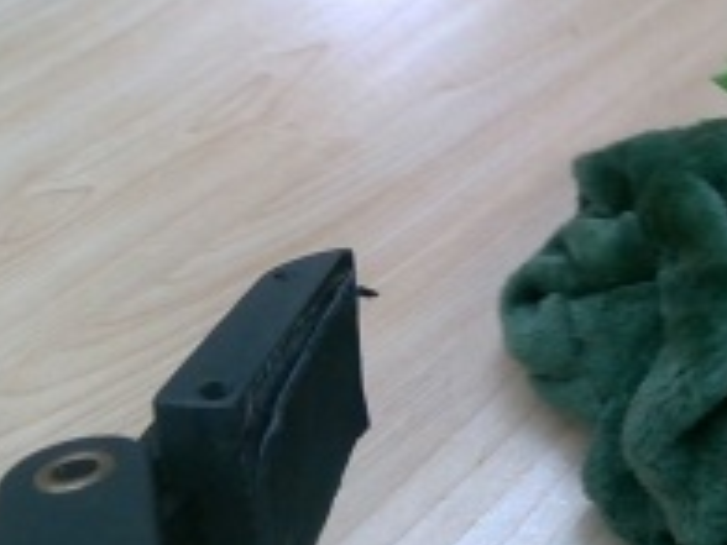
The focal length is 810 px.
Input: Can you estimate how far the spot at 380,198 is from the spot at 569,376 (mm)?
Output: 94 mm
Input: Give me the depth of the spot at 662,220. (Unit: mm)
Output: 162 mm
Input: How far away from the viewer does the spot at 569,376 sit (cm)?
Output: 20.4 cm
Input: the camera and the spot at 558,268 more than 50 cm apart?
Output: no
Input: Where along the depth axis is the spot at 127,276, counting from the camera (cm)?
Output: 26.6 cm
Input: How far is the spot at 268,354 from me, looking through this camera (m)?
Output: 0.080 m
